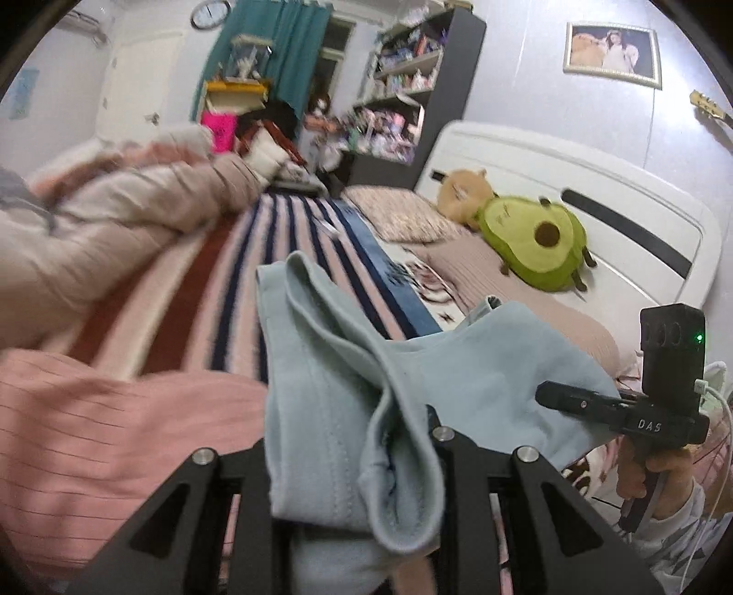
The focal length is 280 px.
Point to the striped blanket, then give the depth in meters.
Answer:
[238, 293], 0.515 meters

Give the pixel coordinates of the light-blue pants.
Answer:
(330, 403)

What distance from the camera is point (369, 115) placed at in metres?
1.932

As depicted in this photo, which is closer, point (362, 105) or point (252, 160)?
point (252, 160)

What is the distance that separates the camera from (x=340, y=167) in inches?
64.26

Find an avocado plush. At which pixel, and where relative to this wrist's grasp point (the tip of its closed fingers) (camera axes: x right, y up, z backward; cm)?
[536,243], offset (50.7, 22.5, -56.7)

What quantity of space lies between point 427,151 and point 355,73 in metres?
1.850

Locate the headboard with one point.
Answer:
(596, 183)

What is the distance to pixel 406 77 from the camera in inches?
62.33

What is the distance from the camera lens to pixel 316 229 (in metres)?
0.944

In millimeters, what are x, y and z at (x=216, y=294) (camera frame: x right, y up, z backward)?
(-286, 25, -493)

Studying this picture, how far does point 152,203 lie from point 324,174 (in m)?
1.904

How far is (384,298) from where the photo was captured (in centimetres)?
64.3

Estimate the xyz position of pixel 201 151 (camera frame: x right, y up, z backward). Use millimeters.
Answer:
(-522, 501, -687)

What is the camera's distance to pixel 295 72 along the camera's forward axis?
1989 millimetres

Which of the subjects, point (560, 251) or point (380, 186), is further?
point (380, 186)

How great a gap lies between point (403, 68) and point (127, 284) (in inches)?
86.99

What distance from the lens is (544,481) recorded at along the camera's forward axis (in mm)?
53

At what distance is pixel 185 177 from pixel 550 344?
0.813 m

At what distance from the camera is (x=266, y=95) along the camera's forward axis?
6.586ft

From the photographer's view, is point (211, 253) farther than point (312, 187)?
No
